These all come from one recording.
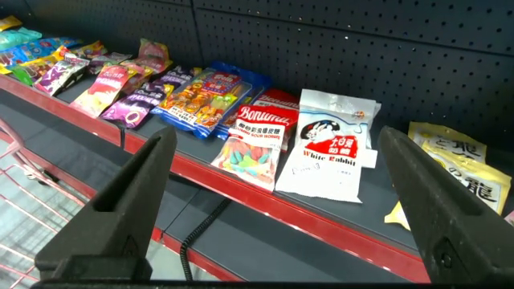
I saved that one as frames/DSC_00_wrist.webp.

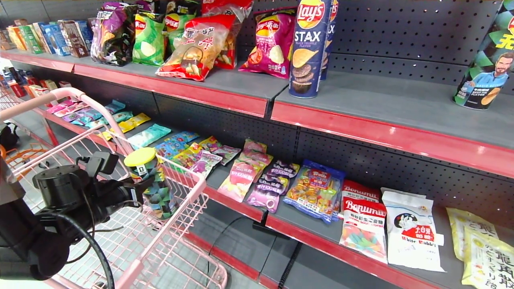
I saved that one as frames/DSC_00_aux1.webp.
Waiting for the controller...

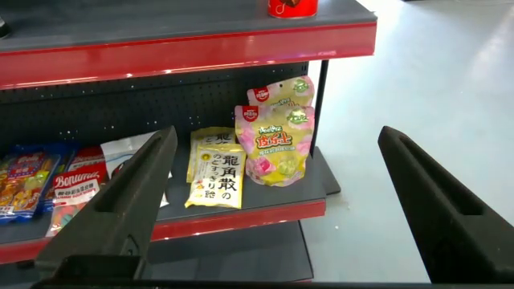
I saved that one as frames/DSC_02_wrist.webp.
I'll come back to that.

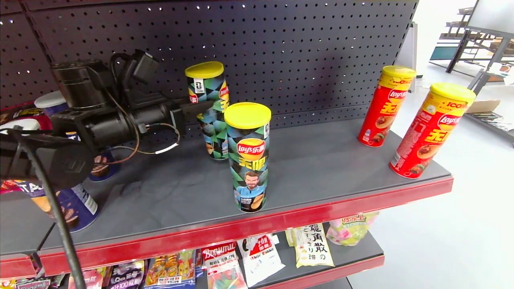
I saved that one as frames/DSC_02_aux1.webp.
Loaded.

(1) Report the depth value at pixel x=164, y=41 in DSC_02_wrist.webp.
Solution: roughly 305 millimetres
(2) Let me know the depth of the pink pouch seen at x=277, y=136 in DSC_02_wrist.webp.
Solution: roughly 592 millimetres
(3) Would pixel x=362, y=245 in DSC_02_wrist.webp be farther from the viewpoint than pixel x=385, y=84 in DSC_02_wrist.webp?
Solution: no
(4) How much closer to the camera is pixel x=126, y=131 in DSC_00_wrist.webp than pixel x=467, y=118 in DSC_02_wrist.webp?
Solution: 1054 millimetres
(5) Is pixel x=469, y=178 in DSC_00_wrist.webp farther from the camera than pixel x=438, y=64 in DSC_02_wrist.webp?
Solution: no
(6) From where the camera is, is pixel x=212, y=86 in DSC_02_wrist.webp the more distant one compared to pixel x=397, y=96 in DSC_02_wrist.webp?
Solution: no
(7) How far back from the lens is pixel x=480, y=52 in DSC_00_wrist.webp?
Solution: roughly 440 millimetres
